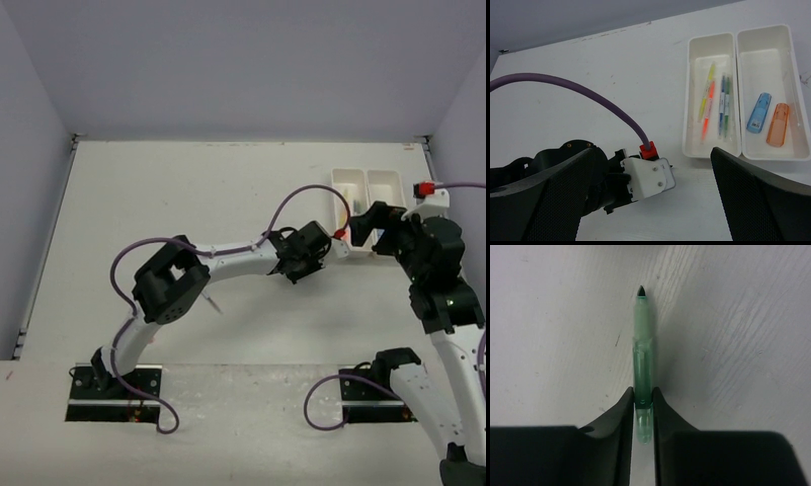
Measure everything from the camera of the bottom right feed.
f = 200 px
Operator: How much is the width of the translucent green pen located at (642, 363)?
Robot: 1.4 cm
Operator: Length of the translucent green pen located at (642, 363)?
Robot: 12.0 cm
